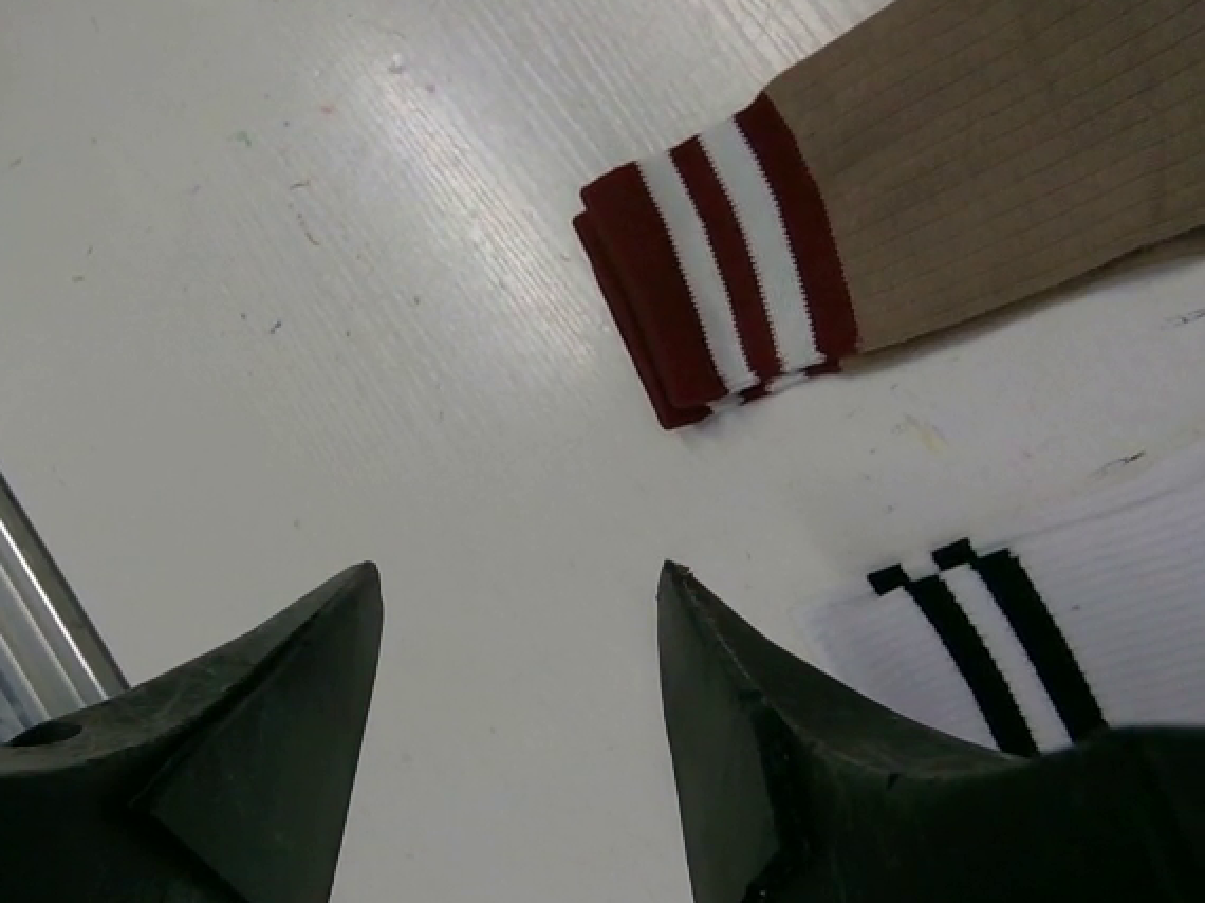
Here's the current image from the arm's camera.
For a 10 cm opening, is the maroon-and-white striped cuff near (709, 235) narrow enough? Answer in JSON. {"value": true}
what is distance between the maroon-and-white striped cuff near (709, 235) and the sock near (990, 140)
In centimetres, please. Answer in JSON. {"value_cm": 7.1}
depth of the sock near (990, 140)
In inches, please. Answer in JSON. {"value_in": 7.8}
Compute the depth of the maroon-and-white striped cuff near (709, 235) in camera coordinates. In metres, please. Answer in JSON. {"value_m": 0.228}
